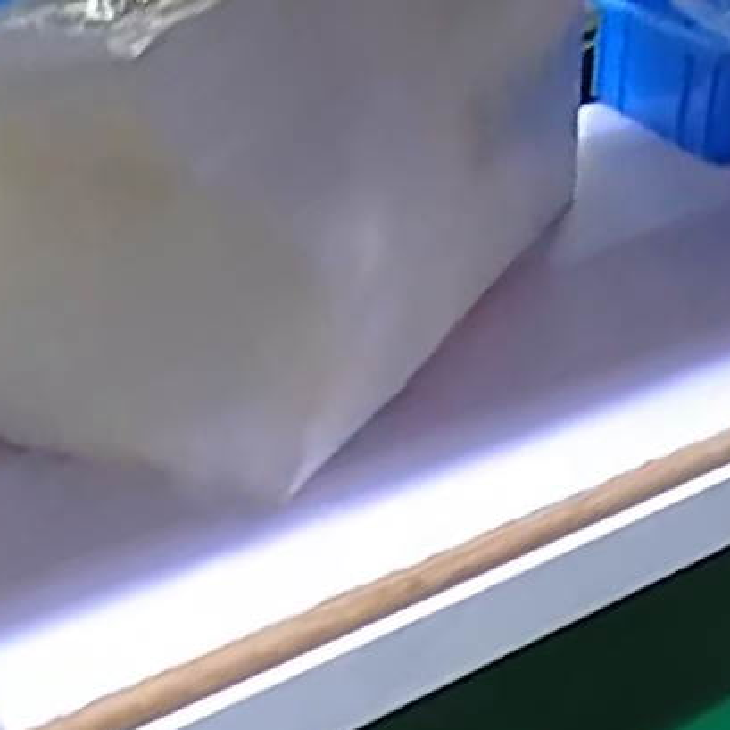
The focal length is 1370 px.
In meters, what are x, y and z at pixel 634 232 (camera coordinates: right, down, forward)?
(0.137, -0.067, 0.704)

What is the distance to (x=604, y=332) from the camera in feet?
2.309

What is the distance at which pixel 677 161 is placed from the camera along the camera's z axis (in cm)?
73.0

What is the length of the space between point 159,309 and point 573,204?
30.4 cm

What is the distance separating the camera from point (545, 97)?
652 mm

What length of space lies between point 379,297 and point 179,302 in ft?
0.235

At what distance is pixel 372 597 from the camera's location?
436 mm

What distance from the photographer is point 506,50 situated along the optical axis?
63.1 cm

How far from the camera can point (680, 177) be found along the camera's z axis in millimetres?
722

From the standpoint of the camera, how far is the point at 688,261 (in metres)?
0.705

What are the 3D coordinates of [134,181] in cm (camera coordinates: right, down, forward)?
(-7.4, -5.9, 45.1)

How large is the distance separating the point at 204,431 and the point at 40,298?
0.073 meters

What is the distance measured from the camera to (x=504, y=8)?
0.624m

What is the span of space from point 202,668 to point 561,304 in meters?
0.348

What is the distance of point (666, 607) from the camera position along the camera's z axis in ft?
2.919

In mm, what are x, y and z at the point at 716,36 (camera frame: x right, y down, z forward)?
(186, -172, 738)

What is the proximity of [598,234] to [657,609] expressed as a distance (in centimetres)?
30.6

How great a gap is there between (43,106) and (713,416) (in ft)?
1.296
